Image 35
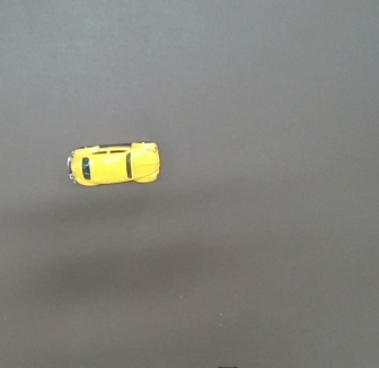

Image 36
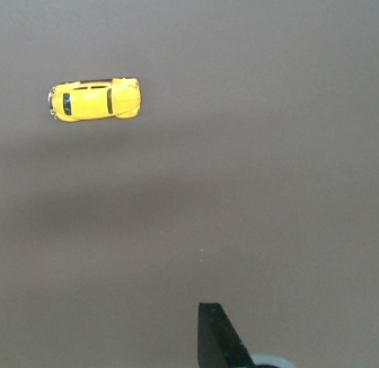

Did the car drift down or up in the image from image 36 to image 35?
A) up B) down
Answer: B
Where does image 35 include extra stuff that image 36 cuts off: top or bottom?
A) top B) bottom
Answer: A
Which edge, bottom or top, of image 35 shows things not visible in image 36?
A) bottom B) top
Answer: B
